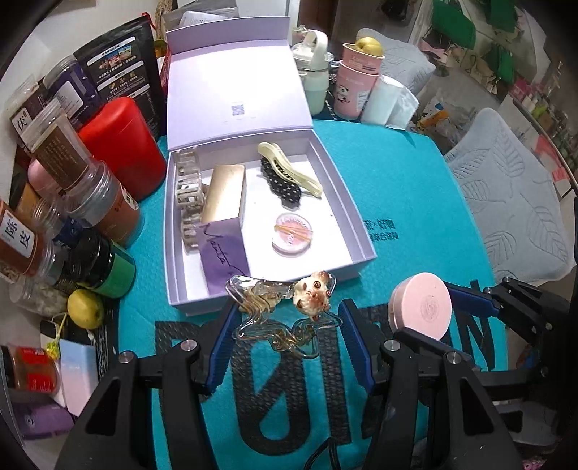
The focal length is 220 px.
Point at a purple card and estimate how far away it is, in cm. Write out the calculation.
Location: (221, 247)
Edge pixels: (201, 260), (245, 252)
Span in pixels = √((245 - 201)² + (260 - 252)²) = 45 px
Physical span ≈ 4.8 cm
Depth = focal length × physical span / span in pixels = 220 × 4.8 / 45 = 23.5 cm
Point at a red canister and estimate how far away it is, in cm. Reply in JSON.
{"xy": [117, 136], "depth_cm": 19.3}
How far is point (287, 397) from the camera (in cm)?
20.3
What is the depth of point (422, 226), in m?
0.318
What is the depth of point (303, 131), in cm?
30.6
